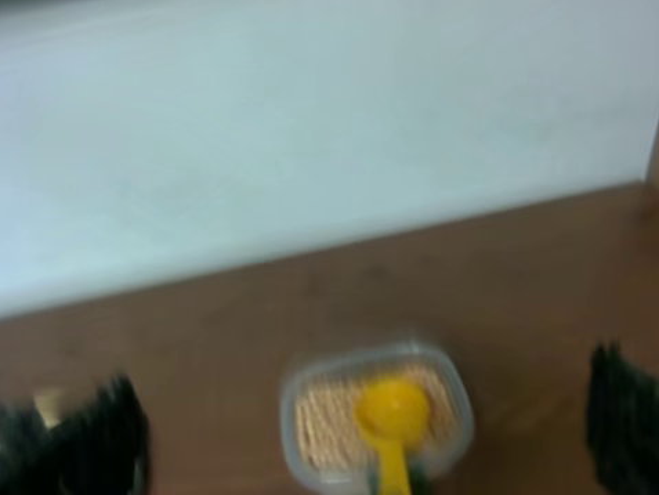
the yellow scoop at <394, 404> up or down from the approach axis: Down
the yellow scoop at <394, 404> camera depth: 392 mm
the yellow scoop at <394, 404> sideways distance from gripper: Right: 39 mm
